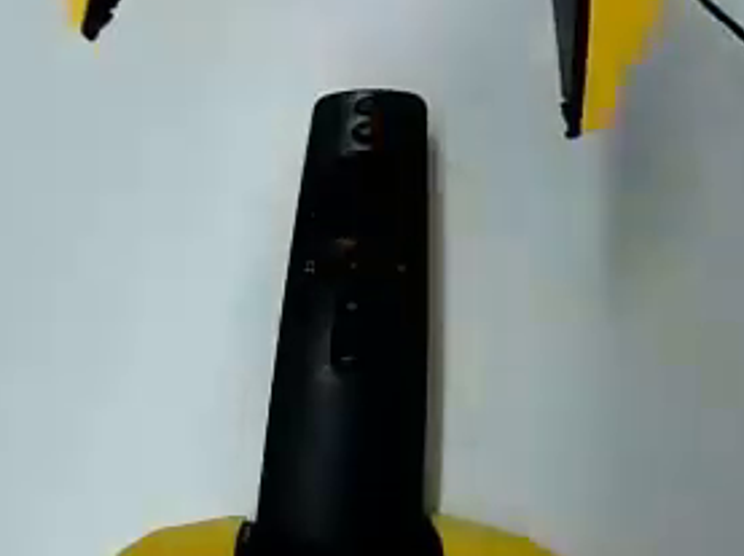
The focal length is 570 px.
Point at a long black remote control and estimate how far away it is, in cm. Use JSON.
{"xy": [342, 514], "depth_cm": 11.6}
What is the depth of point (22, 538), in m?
0.124
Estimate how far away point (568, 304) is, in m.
0.154
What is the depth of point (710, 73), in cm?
20.4
